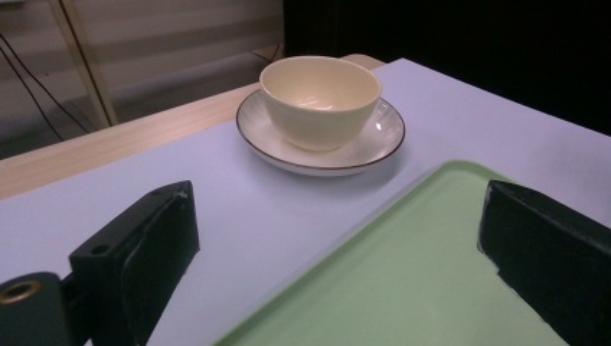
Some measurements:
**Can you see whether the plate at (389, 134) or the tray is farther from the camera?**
the plate

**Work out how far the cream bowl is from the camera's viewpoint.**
0.363 m

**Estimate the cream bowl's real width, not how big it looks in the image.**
0.101 m

